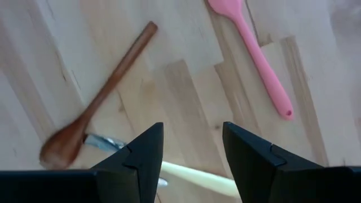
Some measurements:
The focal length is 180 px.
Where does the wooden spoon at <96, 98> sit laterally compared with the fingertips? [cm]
Left 11.0 centimeters.
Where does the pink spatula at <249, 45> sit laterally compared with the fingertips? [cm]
Right 7.0 centimeters.
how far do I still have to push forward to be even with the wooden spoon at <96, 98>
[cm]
11.0 centimeters.
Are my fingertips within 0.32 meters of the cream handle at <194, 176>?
Yes.
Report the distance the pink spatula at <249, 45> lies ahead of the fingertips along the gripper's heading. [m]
0.126 meters.
